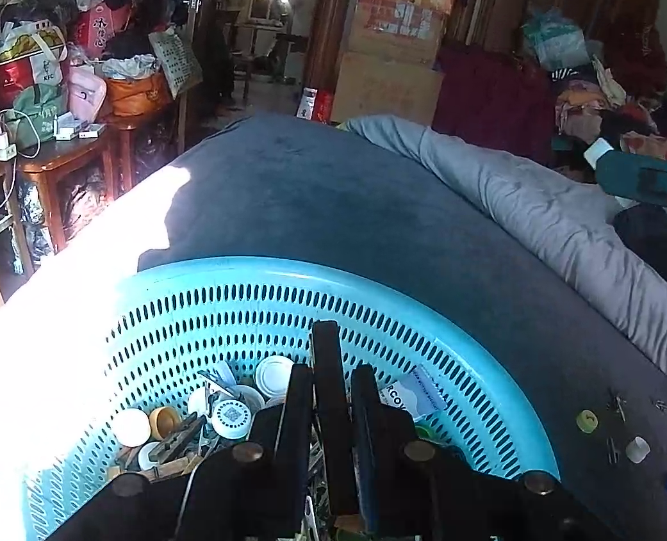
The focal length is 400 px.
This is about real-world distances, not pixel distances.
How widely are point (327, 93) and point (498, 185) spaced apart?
1087 millimetres

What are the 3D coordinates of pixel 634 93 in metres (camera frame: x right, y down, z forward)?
(1.437, -0.852, 1.340)

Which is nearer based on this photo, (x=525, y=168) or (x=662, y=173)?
(x=662, y=173)

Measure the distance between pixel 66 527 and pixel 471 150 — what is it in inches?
44.47

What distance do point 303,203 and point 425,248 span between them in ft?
0.767

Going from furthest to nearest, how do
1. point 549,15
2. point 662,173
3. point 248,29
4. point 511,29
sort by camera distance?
point 248,29 → point 511,29 → point 549,15 → point 662,173

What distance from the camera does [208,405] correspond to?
30.0cm

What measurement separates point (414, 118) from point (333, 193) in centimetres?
96.1

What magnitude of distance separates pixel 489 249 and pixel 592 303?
0.238 meters

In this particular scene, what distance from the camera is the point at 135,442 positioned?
25.7 cm

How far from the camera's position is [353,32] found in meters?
1.455

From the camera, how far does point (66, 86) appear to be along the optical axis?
103.3cm

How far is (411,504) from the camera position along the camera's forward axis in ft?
0.227

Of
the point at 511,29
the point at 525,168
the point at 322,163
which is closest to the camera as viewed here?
the point at 322,163

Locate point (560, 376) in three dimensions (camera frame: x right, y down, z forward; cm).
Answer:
(31.0, 14.3, 46.3)

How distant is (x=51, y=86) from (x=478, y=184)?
1.329 m

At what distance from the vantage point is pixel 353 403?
105mm

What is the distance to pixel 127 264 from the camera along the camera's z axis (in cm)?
45.9

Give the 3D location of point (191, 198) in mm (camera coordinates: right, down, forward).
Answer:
(-243, -125, 644)

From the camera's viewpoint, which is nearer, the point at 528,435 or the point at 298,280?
the point at 528,435

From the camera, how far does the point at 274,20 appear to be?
3704 millimetres

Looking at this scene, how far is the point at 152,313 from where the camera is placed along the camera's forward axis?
0.983ft

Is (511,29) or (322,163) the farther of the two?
(511,29)
